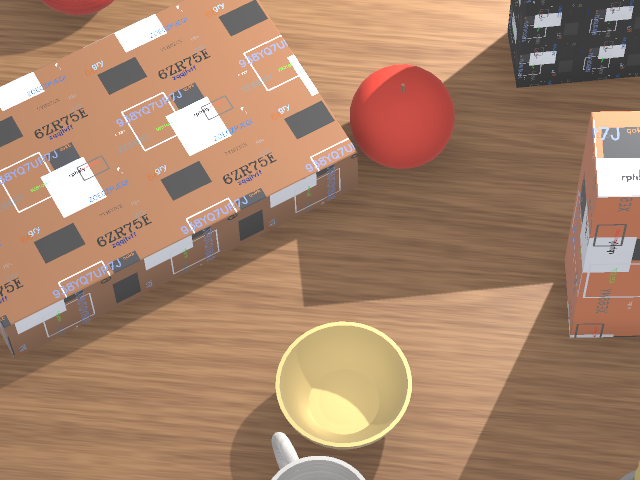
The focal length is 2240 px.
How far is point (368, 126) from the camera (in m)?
1.715
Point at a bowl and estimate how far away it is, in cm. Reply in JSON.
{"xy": [343, 385], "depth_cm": 167.8}
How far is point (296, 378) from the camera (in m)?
1.669
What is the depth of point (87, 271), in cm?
166.7
